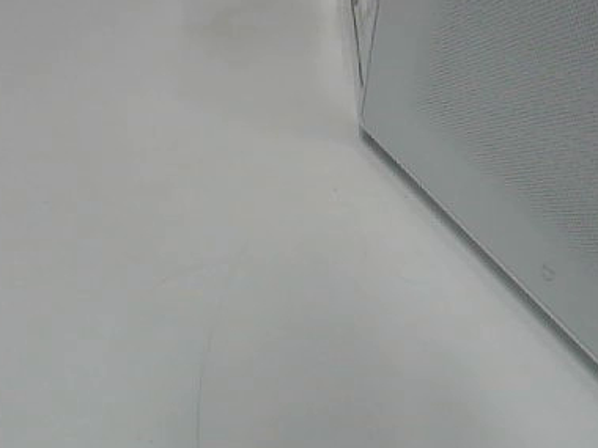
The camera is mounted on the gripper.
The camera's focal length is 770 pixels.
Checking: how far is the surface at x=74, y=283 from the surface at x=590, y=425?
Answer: roughly 28.7 cm
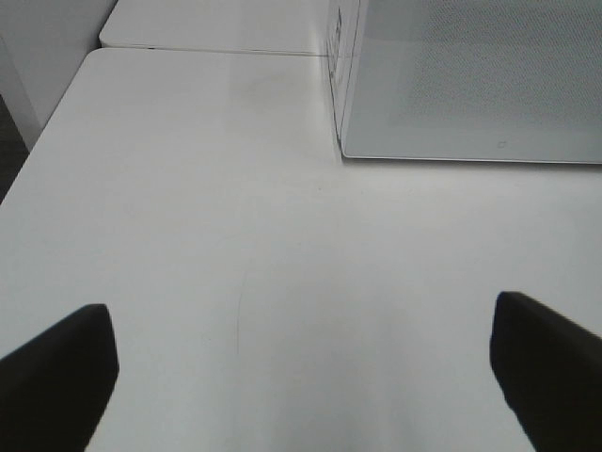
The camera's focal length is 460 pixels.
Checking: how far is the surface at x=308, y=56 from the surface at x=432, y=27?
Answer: roughly 30.8 cm
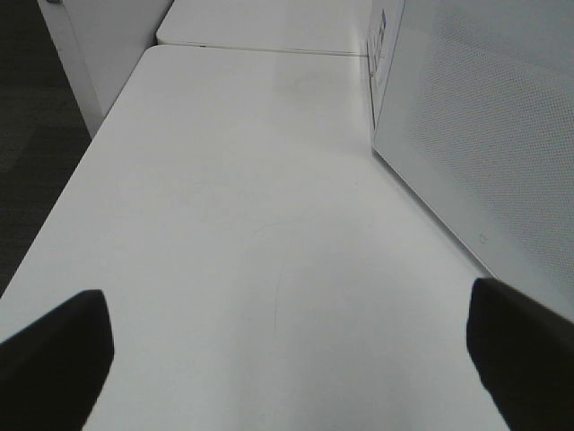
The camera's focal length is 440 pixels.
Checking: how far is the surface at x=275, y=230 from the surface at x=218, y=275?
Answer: roughly 7.7 cm
